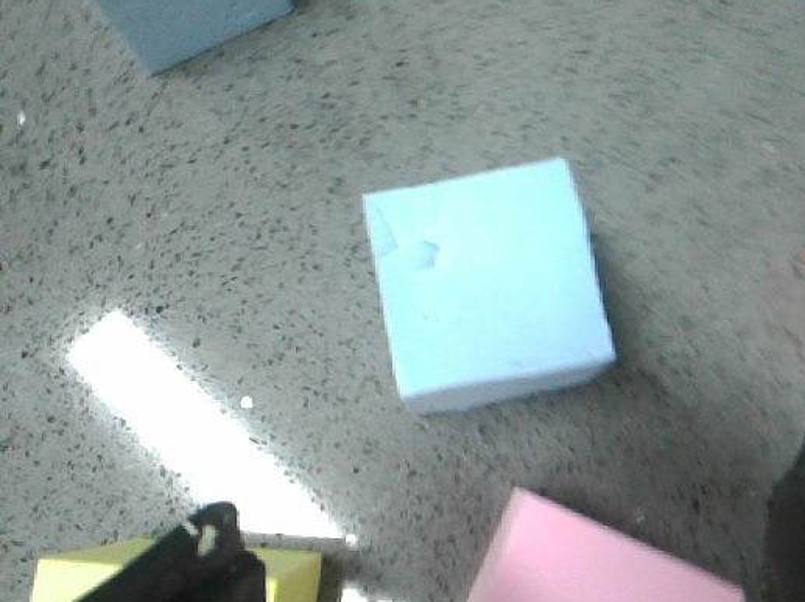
How far away along the pointing direction is the blue block at column 483, row 257 from the gripper fingertips? [centimetres] Digits only.
Answer: 11.2
By how much, and which way, is the blue block at column 483, row 257 off to the side of the gripper? [centimetres] Digits only. Positive means right.
Answer: -0.7
